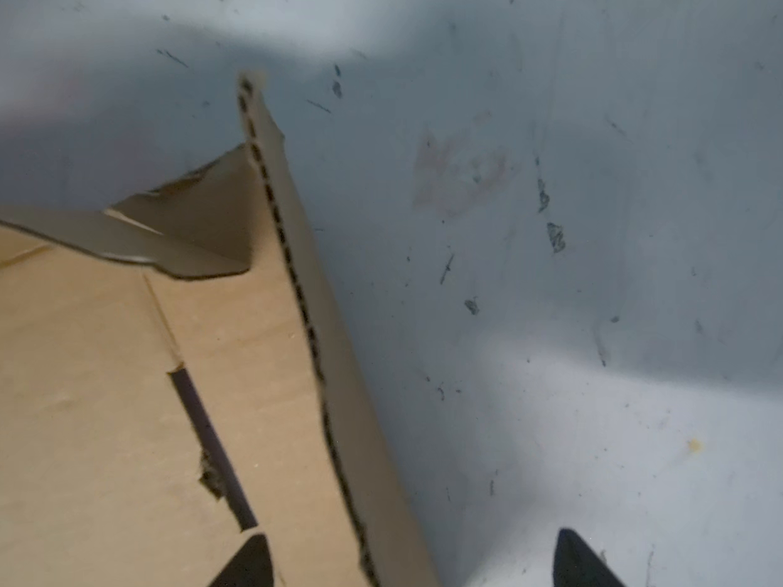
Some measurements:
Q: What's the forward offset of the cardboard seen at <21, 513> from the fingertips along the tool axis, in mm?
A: 51
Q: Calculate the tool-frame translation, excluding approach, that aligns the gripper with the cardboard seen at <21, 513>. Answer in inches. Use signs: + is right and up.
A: (-6, -2)
